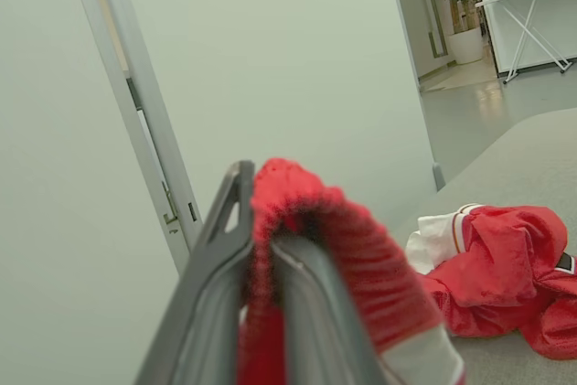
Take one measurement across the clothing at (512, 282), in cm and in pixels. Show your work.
Actual size ≈ 12.6 cm
Edges: (506, 332), (522, 207)
Size in the image = √((522 - 506)² + (332 - 207)²) = 126 px
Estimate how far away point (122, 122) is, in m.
0.732
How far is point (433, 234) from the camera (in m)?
0.500
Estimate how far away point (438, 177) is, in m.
1.447
